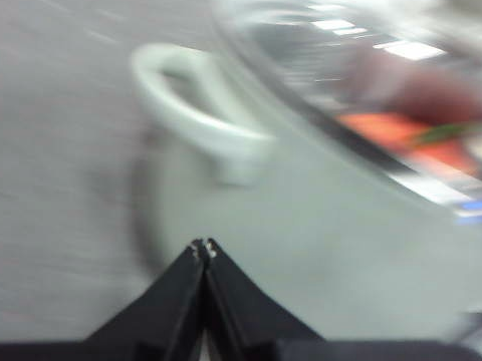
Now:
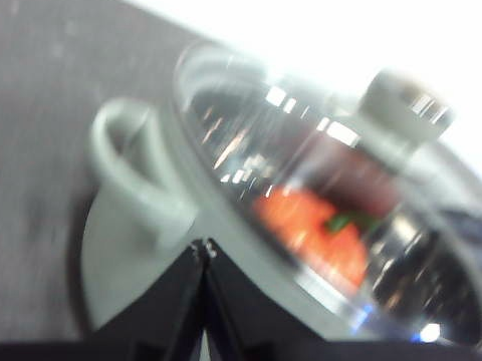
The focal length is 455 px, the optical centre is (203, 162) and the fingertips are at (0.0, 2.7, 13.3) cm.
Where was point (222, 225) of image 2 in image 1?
[307, 144]
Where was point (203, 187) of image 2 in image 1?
[276, 108]
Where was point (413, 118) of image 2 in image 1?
out of view
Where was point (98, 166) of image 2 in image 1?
[149, 103]
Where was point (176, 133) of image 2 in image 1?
[232, 62]
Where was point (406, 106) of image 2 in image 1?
out of view
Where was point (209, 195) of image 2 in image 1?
[285, 115]
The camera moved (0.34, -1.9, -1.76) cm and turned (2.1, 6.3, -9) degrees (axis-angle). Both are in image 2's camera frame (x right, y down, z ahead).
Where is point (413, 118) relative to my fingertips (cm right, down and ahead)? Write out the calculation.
In image 1: out of view, so can't triangulate
Depth ~ 22.7 cm
Right of the camera = (x - centre x) * depth / focal length = (413 - 203) * 22.7 / 455 = 10.5 cm
Down from the camera = (y - centre y) * depth / focal length = (118 - 162) * 22.7 / 455 = -2.2 cm
Offset = (right, down, depth) - fingertips = (10.5, -2.2, 22.7) - (0.0, 2.7, 13.3) = (10.5, -4.9, 9.4) cm
Between the fingers? no
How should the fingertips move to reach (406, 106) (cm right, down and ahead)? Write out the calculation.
In image 1: out of view, so can't triangulate
Depth ~ 22.9 cm
Right of the camera = (x - centre x) * depth / focal length = (406 - 203) * 22.9 / 455 = 10.2 cm
Down from the camera = (y - centre y) * depth / focal length = (106 - 162) * 22.9 / 455 = -2.8 cm
Offset = (right, down, depth) - fingertips = (10.2, -2.8, 22.9) - (0.0, 2.7, 13.3) = (10.2, -5.5, 9.6) cm
Between the fingers? no
